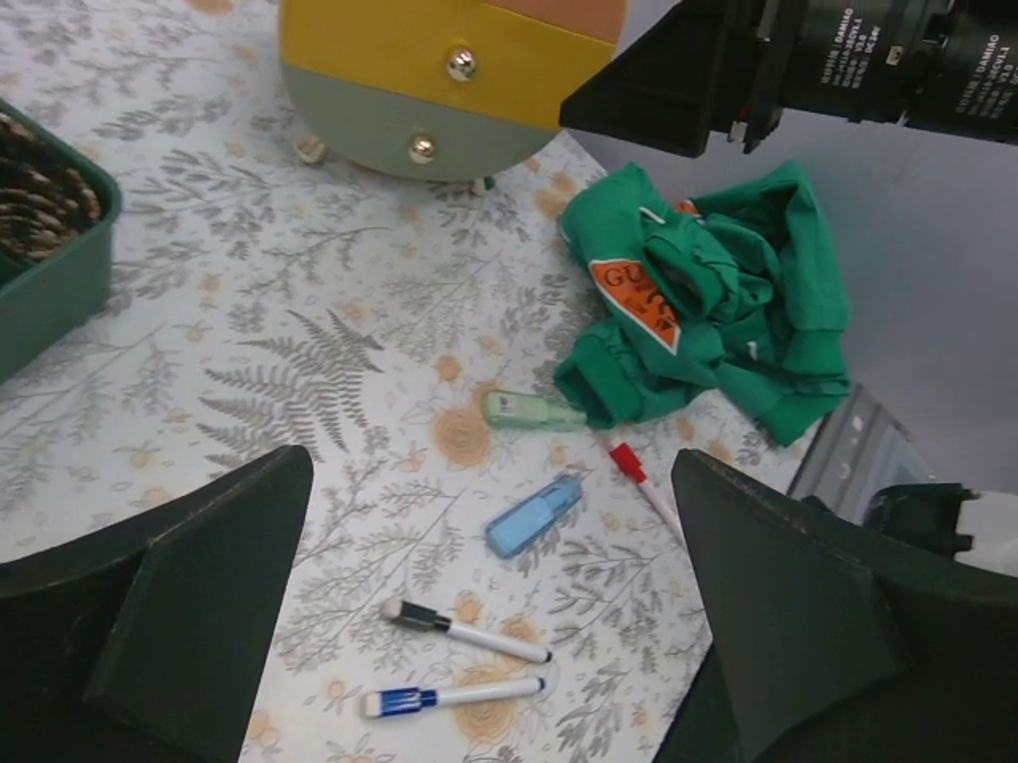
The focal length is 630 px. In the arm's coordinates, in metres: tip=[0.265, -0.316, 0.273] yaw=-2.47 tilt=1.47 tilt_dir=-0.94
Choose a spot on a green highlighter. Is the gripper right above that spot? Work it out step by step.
Green highlighter: at (506, 409)
Spot straight below the gripper: (298, 647)
Error right in the picture ≈ 0.114 m
Error up in the picture ≈ 0.171 m
Picture right, in the arm's axes = (cos(yaw), sin(yaw)) = (cos(-2.47), sin(-2.47)) = (-0.783, -0.622)
Picture up, in the arm's axes = (-sin(yaw), cos(yaw)) = (0.622, -0.783)
Move = error right × picture right + error up × picture up = 0.114 × (-0.783, -0.622) + 0.171 × (0.622, -0.783) = (0.017, -0.205) m
Goal = tip + move = (0.265, -0.316) + (0.017, -0.205) = (0.282, -0.521) m
Distance to move = √(0.017² + (-0.205)²) = 0.206 m
Lined up (within 0.02 m)? 0.206 ≥ 0.02, so no
